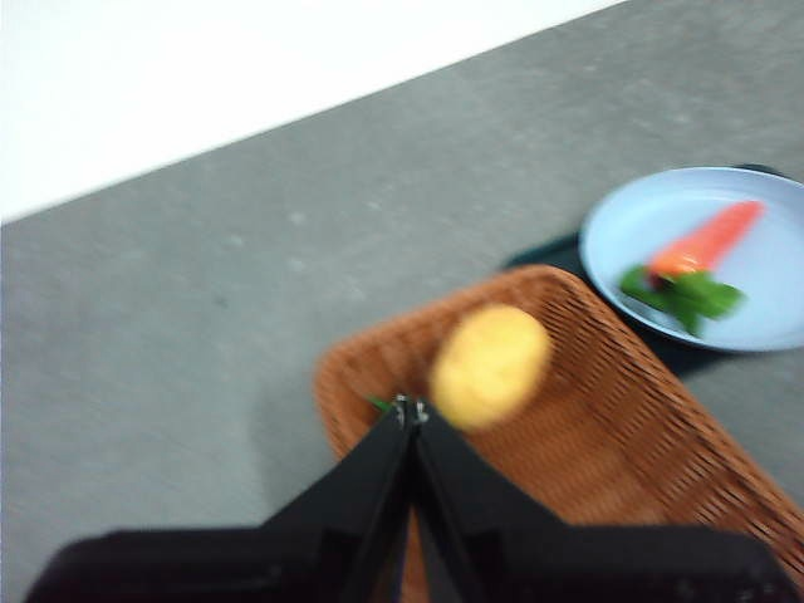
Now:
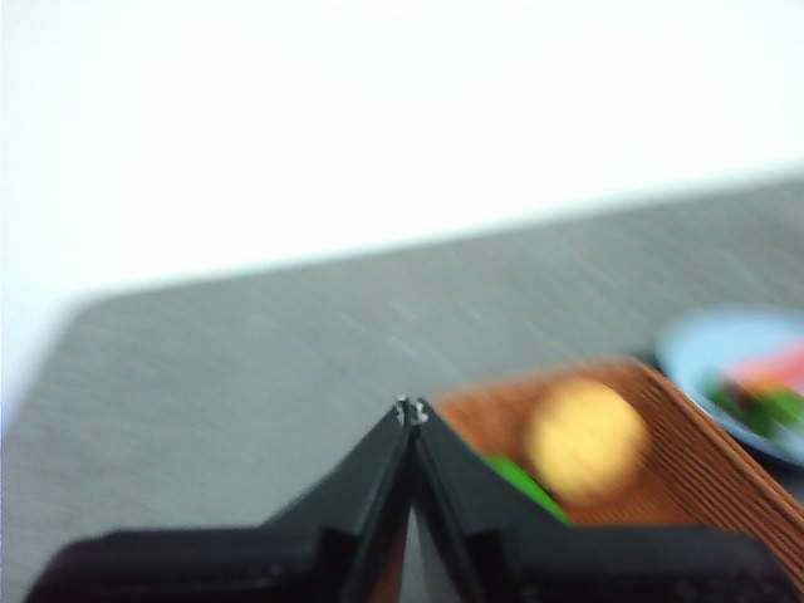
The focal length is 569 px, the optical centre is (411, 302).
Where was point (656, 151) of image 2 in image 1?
out of view
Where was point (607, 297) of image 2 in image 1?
[523, 162]
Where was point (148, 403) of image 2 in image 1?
[15, 387]
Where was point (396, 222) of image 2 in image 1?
[273, 95]
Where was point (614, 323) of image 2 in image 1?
[533, 197]
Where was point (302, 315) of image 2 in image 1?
[178, 240]
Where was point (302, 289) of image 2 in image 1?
[174, 202]
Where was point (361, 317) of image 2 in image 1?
[247, 231]
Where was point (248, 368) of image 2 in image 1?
[123, 322]
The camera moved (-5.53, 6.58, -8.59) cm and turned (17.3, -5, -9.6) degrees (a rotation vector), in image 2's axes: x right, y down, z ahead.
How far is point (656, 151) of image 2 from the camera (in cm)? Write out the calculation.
In image 1: out of view, so can't triangulate
Estimated depth: about 88.8 cm
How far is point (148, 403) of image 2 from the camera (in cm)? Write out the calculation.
In image 1: (15, 387)
Lens distortion: small
Without the rotation = (15, 387) rotated by (-17.3, 5, 9.6) degrees = (36, 497)
Parallax in x = 36 - 148 = -112 px
Pixels from centre = 36 - 411 = -375 px
Depth = (focal length * move right - pixels from centre * move ahead) / parallax = (569 * (-5.53) - (-375) * (-8.59)) / (-112) = (-3146.57 - 3221.25) / (-112) = -6367.82 / (-112) = 56.9 cm
